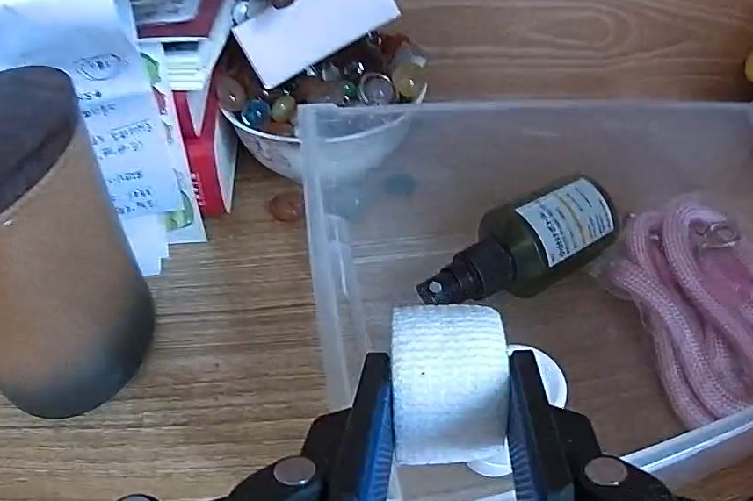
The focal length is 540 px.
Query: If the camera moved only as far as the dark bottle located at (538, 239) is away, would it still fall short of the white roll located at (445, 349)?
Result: No
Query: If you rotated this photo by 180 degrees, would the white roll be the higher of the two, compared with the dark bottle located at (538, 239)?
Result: Yes
